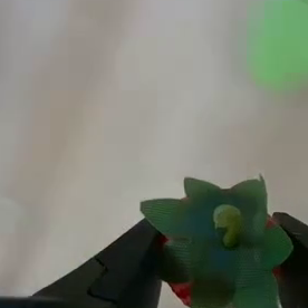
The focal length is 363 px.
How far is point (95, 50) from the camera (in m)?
0.244
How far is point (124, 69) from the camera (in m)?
0.241
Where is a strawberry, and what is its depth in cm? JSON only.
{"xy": [216, 249], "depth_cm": 8.6}
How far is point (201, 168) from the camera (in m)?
0.235
